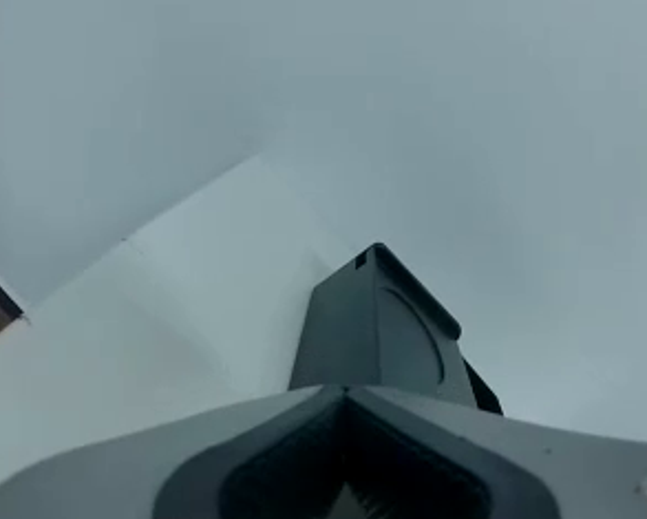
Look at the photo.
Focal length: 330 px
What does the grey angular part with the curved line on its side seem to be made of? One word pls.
plastic
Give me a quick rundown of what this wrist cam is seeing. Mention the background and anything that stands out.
The view is mostly plain, pale grey-white surfaces that look like walls or a ceiling meeting at a faint edge. A dark grey angular object with a curved line on its side rises behind the gripper at the bottom. A small dark brown corner of something shows at the left edge.
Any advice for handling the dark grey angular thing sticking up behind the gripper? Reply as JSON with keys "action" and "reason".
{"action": "don't try to grasp it; get another view first", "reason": "its lower part is hidden behind the gripper and it may be attached to the gripper itself"}
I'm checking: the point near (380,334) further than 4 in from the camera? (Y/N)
Y
